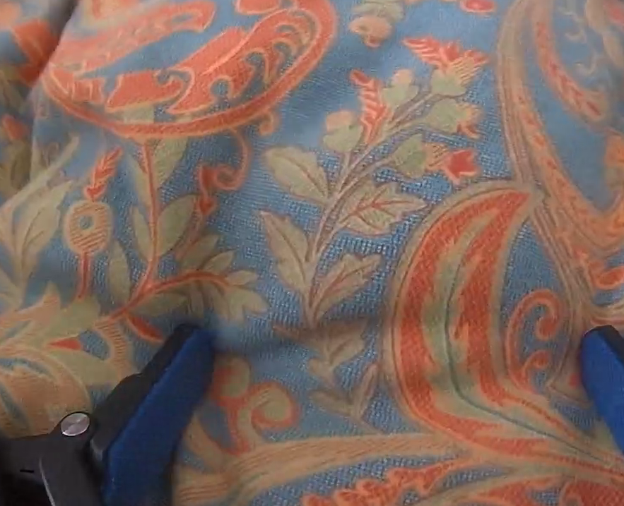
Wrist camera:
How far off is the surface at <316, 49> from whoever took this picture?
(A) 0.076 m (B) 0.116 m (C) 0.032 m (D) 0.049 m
B
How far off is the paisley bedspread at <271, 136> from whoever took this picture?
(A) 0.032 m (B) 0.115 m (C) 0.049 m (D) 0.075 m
B
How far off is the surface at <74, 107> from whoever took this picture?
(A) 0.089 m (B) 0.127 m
B
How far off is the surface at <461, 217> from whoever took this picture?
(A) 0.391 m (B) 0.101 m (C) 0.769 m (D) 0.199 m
B
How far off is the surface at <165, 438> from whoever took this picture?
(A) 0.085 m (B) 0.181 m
A
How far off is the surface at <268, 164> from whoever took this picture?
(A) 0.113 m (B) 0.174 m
A
